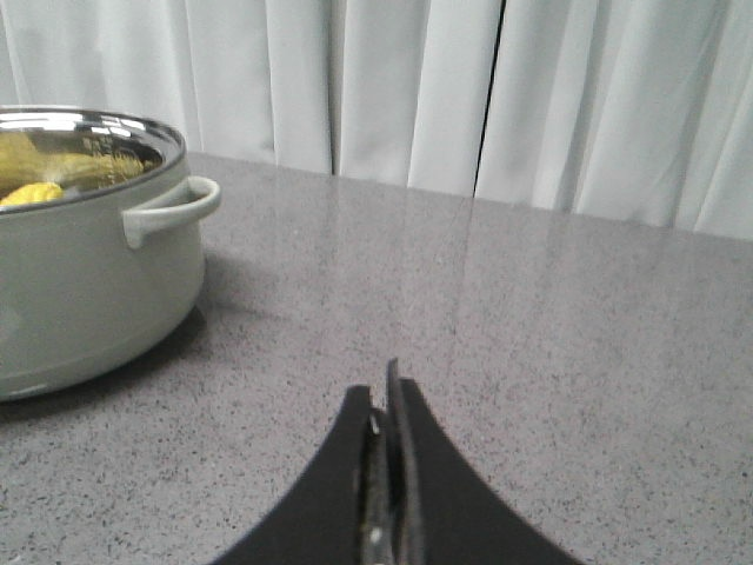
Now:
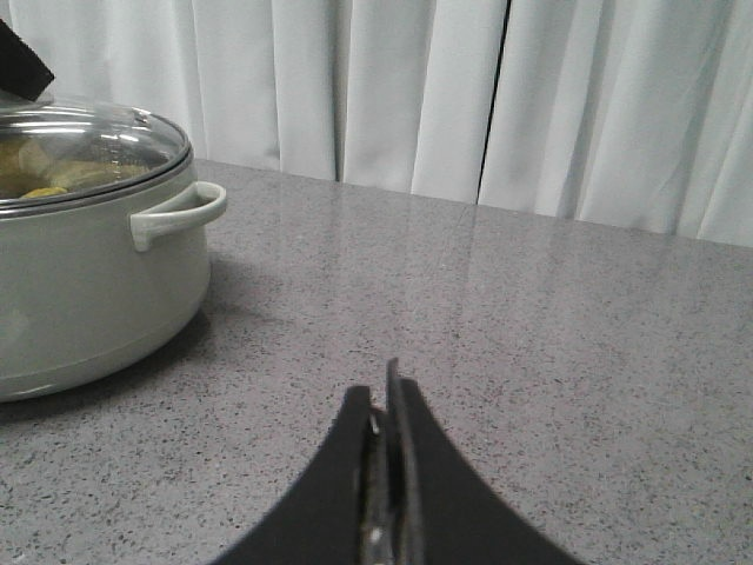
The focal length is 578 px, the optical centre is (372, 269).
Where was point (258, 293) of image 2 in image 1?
[253, 289]
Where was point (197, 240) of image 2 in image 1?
[191, 236]
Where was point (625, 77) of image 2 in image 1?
[622, 68]
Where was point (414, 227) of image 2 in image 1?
[411, 221]
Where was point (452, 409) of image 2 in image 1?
[449, 406]
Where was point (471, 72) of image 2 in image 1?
[467, 64]
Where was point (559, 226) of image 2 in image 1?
[556, 219]
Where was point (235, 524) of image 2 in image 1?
[232, 524]
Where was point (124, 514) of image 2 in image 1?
[119, 515]
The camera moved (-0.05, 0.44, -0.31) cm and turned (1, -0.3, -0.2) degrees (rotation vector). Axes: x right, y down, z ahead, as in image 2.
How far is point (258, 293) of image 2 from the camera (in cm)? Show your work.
In image 1: (253, 289)
Lens distortion: small
With the camera's turn undone = (253, 289) rotated by (-1, 0.3, 0.2) degrees = (256, 299)
Parallax in y = 299 - 293 = 6 px, too small to triangulate
Depth ~ 52.0 cm
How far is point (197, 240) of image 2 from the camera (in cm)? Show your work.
In image 1: (191, 236)
Lens distortion: small
With the camera's turn undone = (191, 236) rotated by (-1, 0.3, 0.2) degrees = (195, 246)
Parallax in y = 246 - 240 = 6 px, too small to triangulate
Depth ~ 41.7 cm
